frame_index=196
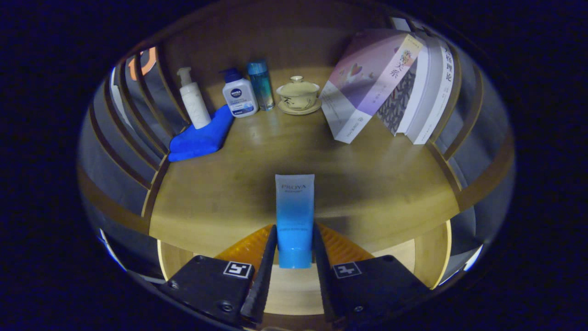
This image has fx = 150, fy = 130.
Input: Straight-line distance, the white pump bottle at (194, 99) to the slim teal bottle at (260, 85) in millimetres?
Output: 153 mm
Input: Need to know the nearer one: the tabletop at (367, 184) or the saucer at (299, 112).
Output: The tabletop
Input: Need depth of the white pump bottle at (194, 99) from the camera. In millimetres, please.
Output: 225 mm
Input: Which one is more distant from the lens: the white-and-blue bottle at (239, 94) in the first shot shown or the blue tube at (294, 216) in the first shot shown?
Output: The white-and-blue bottle
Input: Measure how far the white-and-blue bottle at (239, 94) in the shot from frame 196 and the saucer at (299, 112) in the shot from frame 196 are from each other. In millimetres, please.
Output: 129 mm
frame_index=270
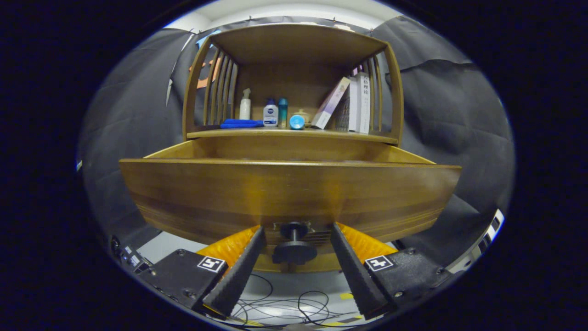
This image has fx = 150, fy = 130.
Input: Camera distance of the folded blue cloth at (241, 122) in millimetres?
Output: 465 mm
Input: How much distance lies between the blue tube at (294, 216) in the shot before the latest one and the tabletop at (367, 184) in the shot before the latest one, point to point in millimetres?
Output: 104 mm
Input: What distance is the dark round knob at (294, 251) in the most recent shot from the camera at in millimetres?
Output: 107 mm
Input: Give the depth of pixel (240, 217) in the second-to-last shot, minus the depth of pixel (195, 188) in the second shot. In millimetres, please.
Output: 36 mm
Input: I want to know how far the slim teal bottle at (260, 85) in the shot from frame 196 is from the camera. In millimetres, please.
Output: 252 mm
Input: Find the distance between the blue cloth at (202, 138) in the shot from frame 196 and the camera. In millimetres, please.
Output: 228 mm
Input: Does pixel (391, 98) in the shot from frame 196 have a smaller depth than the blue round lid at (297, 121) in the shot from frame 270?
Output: Yes
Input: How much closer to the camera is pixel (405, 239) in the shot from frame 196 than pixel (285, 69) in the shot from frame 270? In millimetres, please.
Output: 416 mm
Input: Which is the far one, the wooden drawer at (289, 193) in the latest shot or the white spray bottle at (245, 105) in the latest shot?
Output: The white spray bottle
